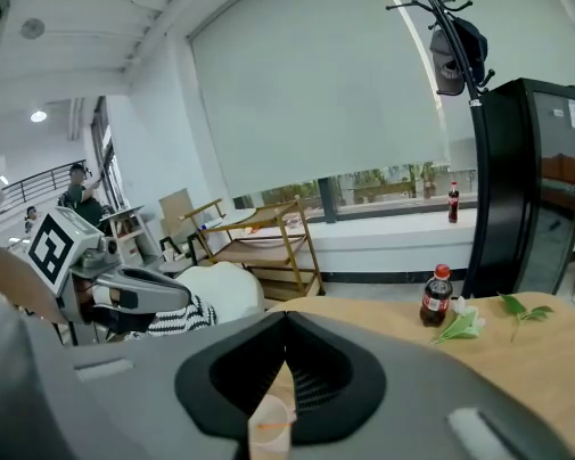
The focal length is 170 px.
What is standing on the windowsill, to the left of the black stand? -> A bottle of dark soda
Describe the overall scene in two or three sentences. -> A dark gripper reaches over a light wooden table that holds a bottle of dark soda with a red cap, a white flower and a leafy green sprig. Behind it are a wooden cart, a white seat and a window with a large pale blind pulled most of the way down. A black stand with caps hanging from it is on the right, and a person is visible in the background on the left.
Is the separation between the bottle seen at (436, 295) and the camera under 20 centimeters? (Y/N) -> N
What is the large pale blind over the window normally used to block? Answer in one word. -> Sunlight
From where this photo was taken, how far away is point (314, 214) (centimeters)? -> 140.0 centimeters
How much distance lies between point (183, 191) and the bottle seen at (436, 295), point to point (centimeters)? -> 192.1 centimeters
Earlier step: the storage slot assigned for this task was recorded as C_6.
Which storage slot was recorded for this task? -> The recorded storage slot was C_6.
